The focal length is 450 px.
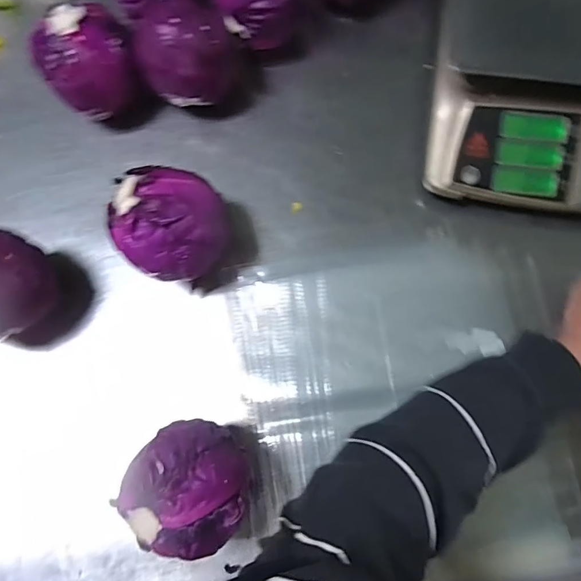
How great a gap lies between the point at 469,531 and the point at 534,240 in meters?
0.32

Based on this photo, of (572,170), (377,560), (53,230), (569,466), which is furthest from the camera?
(53,230)

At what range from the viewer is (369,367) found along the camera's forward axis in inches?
18.83

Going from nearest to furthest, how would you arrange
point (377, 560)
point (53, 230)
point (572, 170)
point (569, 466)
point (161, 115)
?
point (377, 560) < point (569, 466) < point (572, 170) < point (53, 230) < point (161, 115)

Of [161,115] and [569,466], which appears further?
[161,115]

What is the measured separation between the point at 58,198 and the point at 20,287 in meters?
0.15

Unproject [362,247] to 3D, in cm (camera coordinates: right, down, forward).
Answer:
(8.8, -5.2, 52.5)

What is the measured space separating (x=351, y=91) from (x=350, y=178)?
12.1 cm

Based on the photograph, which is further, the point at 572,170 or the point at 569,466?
the point at 572,170

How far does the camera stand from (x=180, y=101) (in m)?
0.56

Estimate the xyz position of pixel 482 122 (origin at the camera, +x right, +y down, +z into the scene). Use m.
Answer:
(0.217, -0.188, 0.479)

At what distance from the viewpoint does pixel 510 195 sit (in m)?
0.49

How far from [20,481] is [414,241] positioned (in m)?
0.48

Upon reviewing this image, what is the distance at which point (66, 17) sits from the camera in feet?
1.68

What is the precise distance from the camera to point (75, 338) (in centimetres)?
53.6

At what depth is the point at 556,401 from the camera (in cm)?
28.8

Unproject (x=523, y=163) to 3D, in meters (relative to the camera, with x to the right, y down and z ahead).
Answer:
(0.270, -0.147, 0.489)

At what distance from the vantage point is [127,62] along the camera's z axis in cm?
53.2

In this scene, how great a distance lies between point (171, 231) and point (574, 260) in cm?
43.0

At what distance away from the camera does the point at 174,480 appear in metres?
0.38

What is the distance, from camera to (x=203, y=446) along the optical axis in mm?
404

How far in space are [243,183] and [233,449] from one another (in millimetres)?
315

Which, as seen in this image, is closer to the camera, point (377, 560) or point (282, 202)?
point (377, 560)
